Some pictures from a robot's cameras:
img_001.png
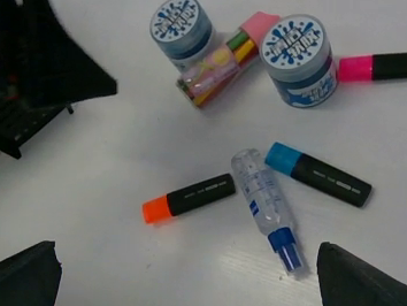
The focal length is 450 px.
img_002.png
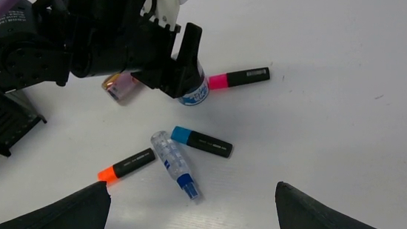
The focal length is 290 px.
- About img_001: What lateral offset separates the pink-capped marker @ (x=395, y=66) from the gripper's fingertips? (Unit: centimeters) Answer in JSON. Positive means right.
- {"right_cm": 18.6}
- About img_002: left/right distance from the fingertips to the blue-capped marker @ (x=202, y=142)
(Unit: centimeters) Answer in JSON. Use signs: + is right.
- {"right_cm": 0.4}
